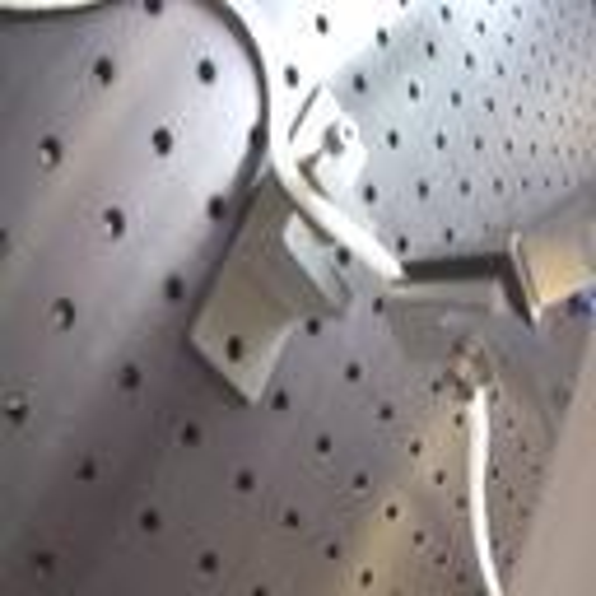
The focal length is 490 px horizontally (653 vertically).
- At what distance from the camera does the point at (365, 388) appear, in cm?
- 19 cm
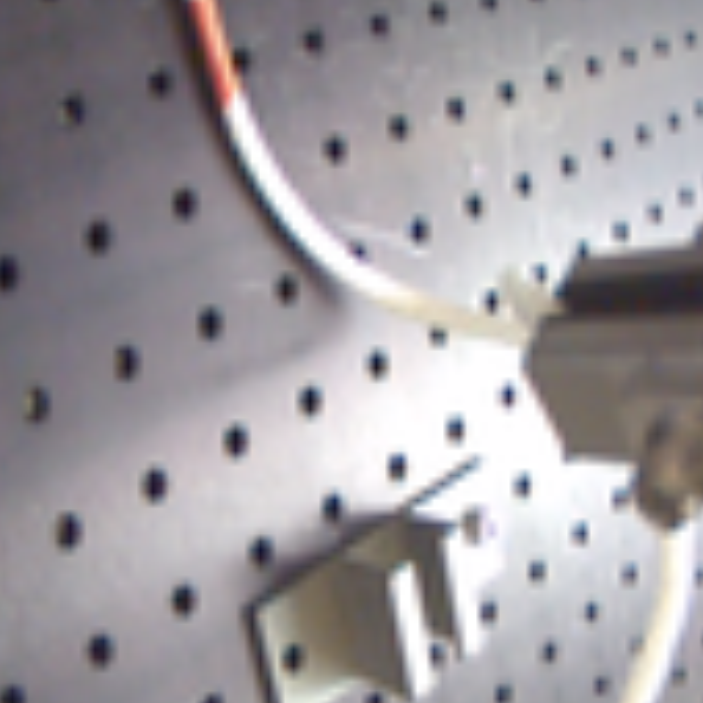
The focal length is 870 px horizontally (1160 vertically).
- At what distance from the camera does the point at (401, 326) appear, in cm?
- 26 cm
